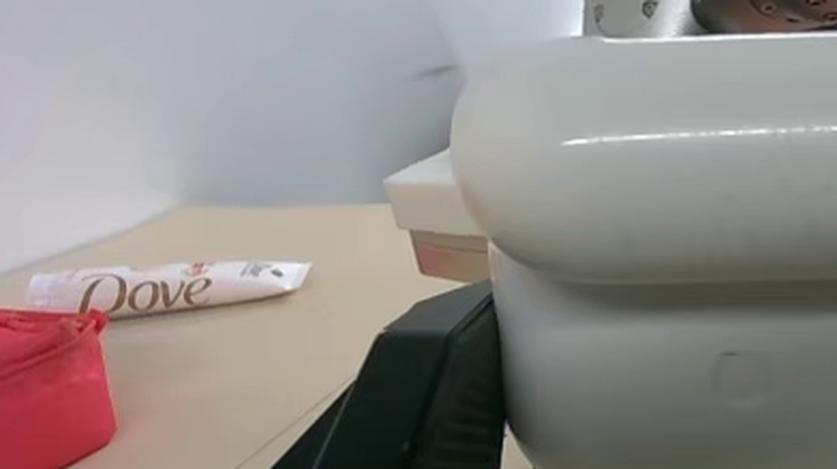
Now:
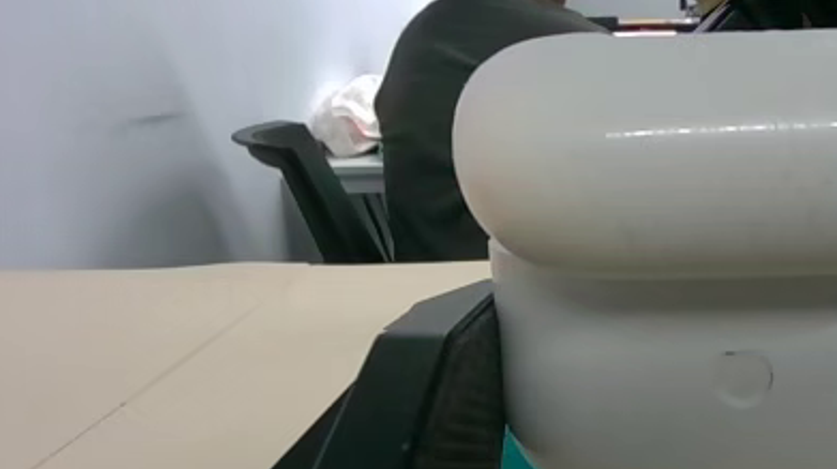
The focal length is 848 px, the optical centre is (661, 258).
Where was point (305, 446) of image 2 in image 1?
on the gripper
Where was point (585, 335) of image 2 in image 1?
moved
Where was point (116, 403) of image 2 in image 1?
hidden
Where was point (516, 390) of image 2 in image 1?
on the gripper
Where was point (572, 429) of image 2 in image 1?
on the gripper
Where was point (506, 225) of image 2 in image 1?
on the gripper
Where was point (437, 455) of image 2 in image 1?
on the gripper
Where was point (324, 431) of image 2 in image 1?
on the gripper
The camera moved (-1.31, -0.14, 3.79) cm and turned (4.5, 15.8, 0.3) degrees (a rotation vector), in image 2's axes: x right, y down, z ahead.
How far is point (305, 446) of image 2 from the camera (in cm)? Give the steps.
In image 1: it moves with the camera, so can't triangulate
Depth ≈ 6.9 cm
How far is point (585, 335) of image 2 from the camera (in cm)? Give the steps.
In image 1: it moved, so can't triangulate
Depth ≈ 8.5 cm
